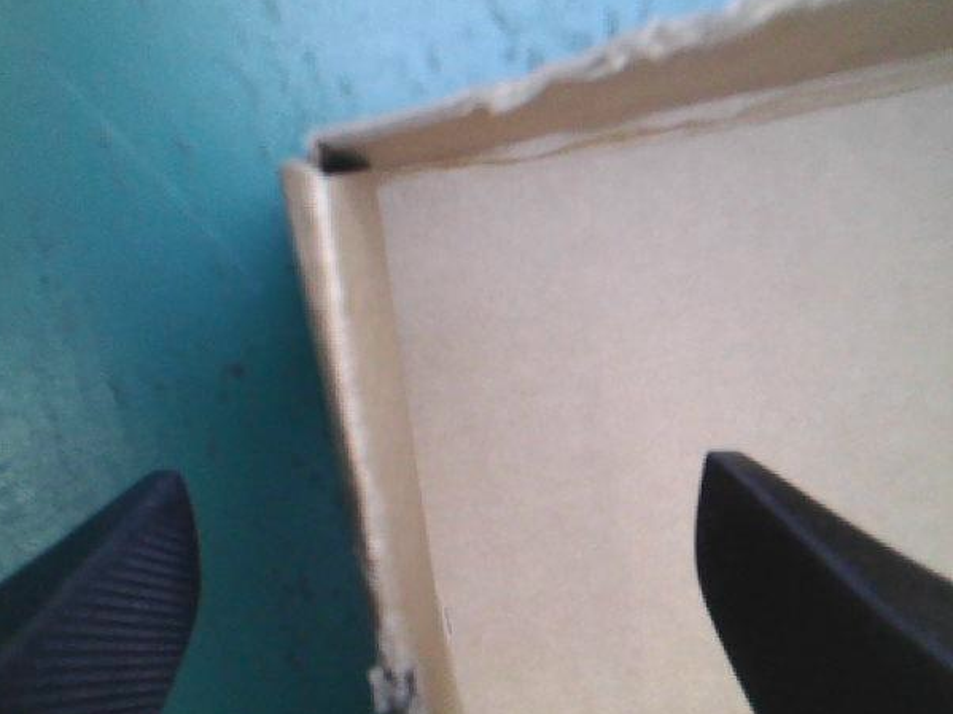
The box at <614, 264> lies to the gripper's right.
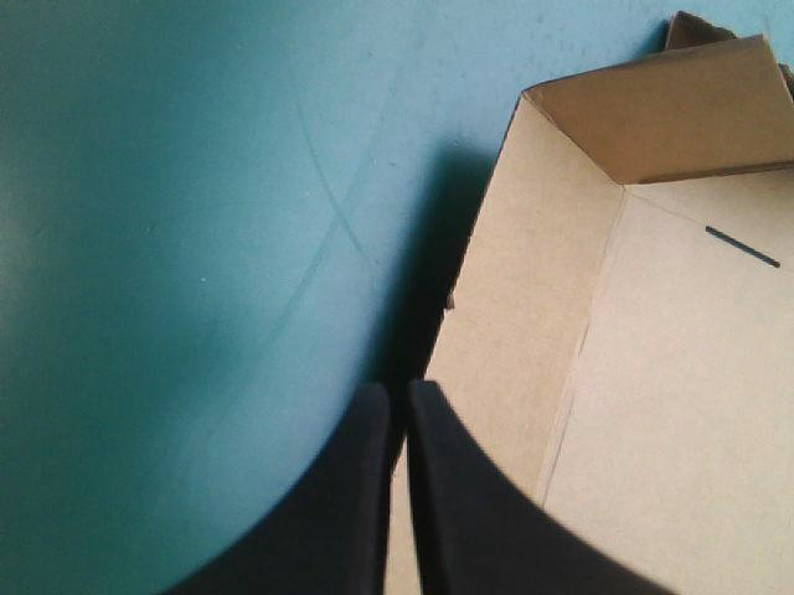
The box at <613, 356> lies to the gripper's right.
